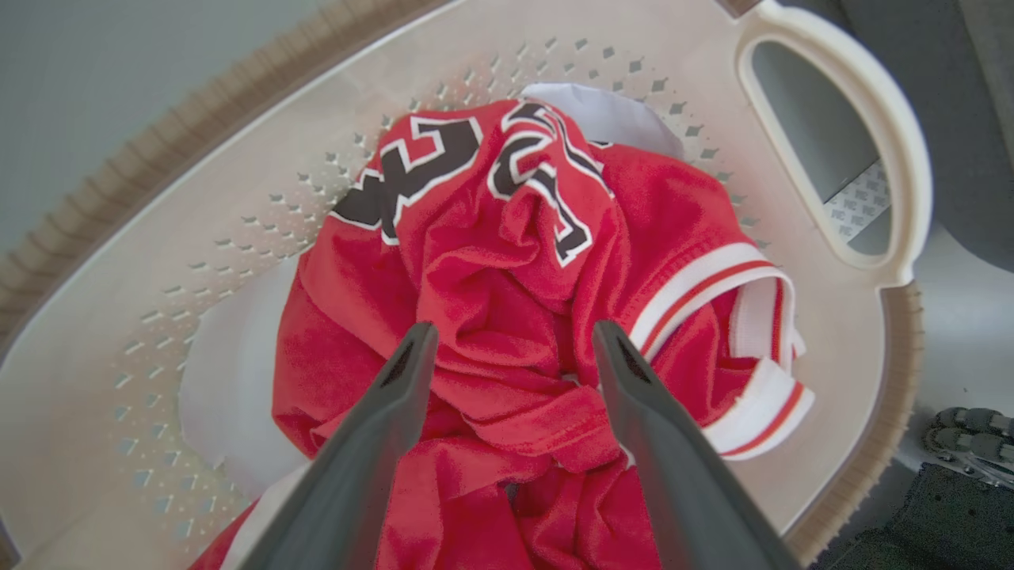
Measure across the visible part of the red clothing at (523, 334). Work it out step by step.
Physical size ~ 22.1 cm
Edge pixels: (279, 334), (790, 334)
Apparent size = 790 - 279 = 511 px
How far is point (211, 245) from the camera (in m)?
0.151
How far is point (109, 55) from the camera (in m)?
0.212
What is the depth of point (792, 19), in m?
0.114
